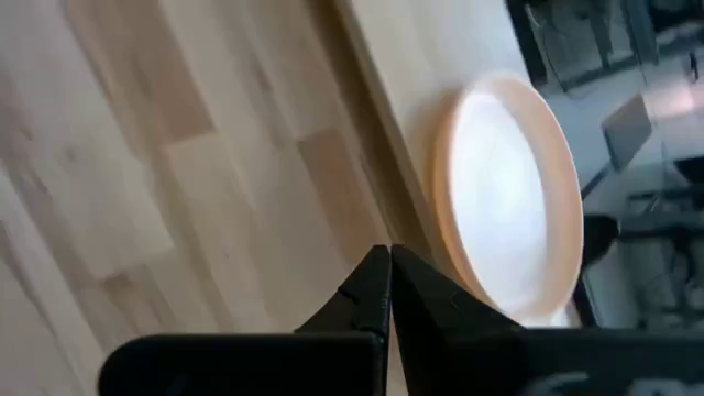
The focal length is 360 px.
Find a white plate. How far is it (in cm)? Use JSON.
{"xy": [507, 199], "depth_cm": 29.8}
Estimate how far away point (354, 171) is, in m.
0.251
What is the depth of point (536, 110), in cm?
33.1
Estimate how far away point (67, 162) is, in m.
0.156
